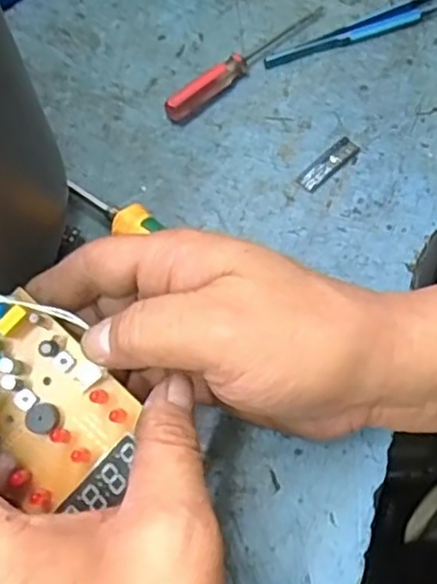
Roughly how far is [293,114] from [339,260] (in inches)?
3.93

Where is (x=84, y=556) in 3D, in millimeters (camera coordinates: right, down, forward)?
(-40, 78, 211)

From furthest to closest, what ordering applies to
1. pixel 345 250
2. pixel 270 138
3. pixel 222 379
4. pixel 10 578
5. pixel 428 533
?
pixel 428 533
pixel 270 138
pixel 345 250
pixel 222 379
pixel 10 578

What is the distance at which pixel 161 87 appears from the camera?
0.418 m

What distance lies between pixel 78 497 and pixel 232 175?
196mm

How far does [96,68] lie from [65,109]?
3.6 centimetres

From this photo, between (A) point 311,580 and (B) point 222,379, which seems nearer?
(B) point 222,379

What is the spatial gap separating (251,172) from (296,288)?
14.4cm

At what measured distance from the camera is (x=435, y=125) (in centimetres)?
38.5

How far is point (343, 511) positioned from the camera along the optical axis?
12.01 inches

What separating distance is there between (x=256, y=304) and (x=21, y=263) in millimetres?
142

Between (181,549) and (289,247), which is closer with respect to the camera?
(181,549)

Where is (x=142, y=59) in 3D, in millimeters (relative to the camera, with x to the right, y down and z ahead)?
(-47, -145, 428)

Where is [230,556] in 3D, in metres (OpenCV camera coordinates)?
(0.005, 0.113, 0.303)

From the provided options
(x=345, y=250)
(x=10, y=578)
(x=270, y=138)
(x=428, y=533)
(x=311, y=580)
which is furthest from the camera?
(x=428, y=533)

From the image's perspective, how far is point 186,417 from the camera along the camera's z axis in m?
0.258

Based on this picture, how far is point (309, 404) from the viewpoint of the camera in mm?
253

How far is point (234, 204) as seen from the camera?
376mm

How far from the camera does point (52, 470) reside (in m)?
0.285

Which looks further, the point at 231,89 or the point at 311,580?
the point at 231,89

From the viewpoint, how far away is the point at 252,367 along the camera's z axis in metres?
0.243

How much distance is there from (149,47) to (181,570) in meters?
0.322

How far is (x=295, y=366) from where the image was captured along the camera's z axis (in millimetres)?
244
